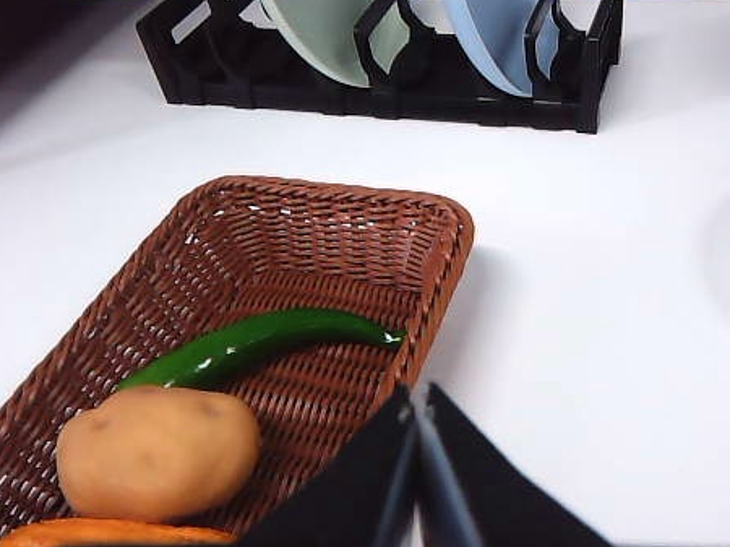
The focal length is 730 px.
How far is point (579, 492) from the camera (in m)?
0.359
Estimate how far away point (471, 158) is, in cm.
57.5
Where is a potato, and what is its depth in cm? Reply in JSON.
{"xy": [156, 453], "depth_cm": 32.2}
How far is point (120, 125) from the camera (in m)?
0.678
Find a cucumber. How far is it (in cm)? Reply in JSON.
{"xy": [258, 341], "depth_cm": 40.4}
